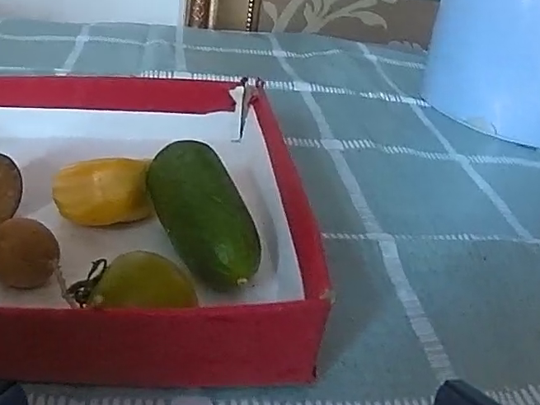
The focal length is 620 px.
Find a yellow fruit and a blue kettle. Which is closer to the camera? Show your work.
Yellow fruit: at (95, 190), depth: about 24.5 cm
Blue kettle: at (521, 53), depth: about 40.7 cm
Compare the depths: 24.5 < 40.7
Closer to the camera: yellow fruit
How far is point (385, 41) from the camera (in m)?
0.704
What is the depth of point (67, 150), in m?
0.312
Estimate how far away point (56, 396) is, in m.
0.178
